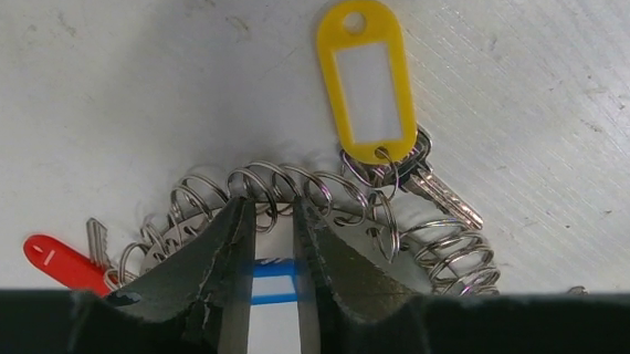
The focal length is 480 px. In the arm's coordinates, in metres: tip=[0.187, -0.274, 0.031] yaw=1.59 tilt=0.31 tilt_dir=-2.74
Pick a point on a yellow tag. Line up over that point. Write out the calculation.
Yellow tag: pixel (359, 40)
Going straight down, the gripper lands at: (276, 187)
Error right in the image ~ 0.022 m
Error up in the image ~ 0.052 m
Image right, in the arm's axes = (cos(yaw), sin(yaw)) = (cos(1.59), sin(1.59)) = (-0.019, 1.000)
Image up, in the arm's axes = (-sin(yaw), cos(yaw)) = (-1.000, -0.019)
Move = error right * image right + error up * image up = 0.022 * (-0.019, 1.000) + 0.052 * (-1.000, -0.019) = (-0.052, 0.021) m
New position = tip + move = (0.187, -0.274) + (-0.052, 0.021) = (0.135, -0.253) m
Length of the move = sqrt((-0.052)**2 + 0.021**2) = 0.056 m
Lined up already (within 0.02 m)? 0.056 >= 0.02, so no
